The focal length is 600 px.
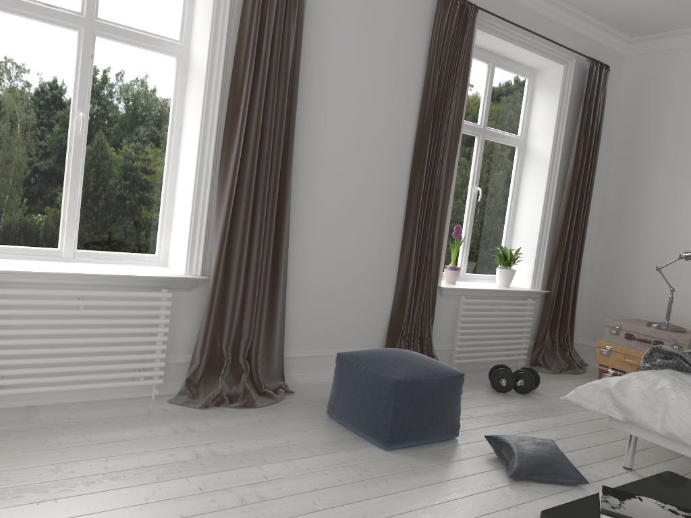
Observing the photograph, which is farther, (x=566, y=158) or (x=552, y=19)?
(x=566, y=158)

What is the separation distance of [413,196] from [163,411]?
2169mm

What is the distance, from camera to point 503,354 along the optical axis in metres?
4.93

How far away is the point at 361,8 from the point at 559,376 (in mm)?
3311

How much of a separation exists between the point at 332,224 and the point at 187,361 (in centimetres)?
124

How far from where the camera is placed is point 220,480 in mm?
2417

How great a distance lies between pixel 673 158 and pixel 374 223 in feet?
9.52

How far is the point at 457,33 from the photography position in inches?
164

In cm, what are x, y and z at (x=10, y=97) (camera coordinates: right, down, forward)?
(-171, -82, 305)

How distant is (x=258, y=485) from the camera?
95.0 inches

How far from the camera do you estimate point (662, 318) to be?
5142mm

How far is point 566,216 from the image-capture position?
5.19m

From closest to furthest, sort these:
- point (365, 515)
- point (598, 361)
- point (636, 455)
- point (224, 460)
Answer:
point (365, 515) → point (224, 460) → point (636, 455) → point (598, 361)

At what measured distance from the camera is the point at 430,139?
4.23 meters

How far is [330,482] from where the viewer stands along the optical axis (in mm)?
2524

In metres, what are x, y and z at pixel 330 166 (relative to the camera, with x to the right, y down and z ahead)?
(-0.09, -0.59, 3.81)

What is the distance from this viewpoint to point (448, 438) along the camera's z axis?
318cm

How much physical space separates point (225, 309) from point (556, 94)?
3.50m

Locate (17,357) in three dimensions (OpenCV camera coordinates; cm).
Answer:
(-159, 48, 290)

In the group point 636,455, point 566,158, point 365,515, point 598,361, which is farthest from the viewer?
point 566,158

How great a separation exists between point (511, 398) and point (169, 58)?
3.13m

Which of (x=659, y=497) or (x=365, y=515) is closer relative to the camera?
(x=659, y=497)

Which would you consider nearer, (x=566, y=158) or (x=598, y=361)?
(x=598, y=361)
